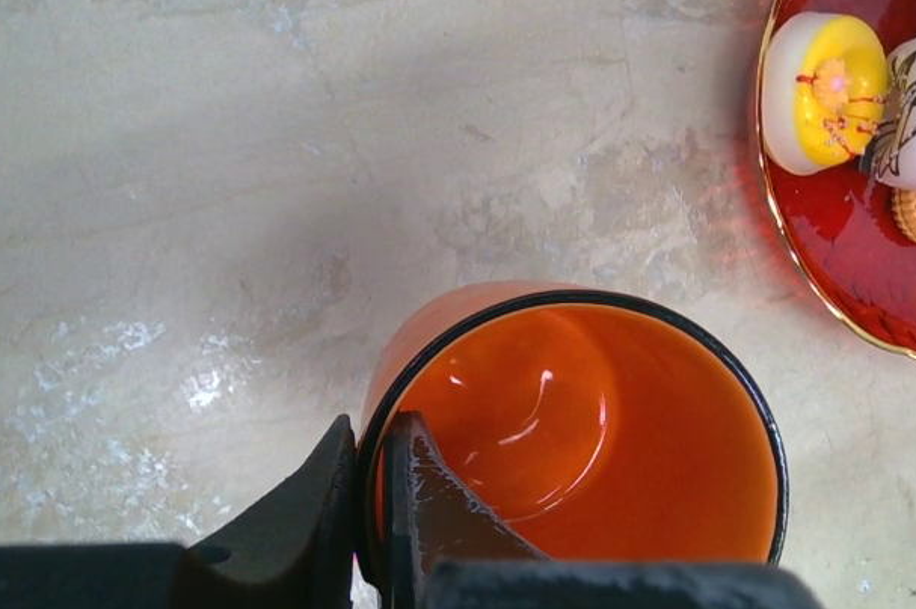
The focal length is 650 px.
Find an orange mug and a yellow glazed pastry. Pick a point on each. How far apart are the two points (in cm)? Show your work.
Orange mug: at (601, 422), depth ≈ 18.0 cm
Yellow glazed pastry: at (823, 91), depth ≈ 26.1 cm
Offset in the image plane ≈ 16.6 cm
Depth offset = 26.1 - 18.0 = 8.1 cm
Distance = sqrt(offset in the image plane^2 + depth offset^2) = sqrt(16.6^2 + 8.1^2) = 18.5 cm
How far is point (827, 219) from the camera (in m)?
0.317
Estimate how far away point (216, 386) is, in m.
0.278
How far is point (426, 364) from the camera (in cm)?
12.1
